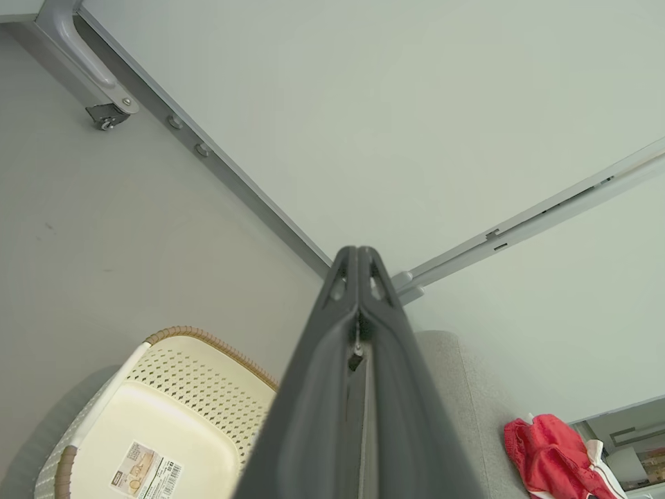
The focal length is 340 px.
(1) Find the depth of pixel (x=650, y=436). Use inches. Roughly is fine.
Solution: 151 in.
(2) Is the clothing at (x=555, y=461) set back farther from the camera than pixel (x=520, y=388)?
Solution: No.
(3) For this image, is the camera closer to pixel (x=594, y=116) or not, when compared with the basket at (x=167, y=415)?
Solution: No.
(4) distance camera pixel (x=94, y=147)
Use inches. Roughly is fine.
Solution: 25 in.
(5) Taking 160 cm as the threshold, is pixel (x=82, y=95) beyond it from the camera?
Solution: No.
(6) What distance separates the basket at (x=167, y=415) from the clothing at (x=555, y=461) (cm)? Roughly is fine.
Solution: 61 cm.
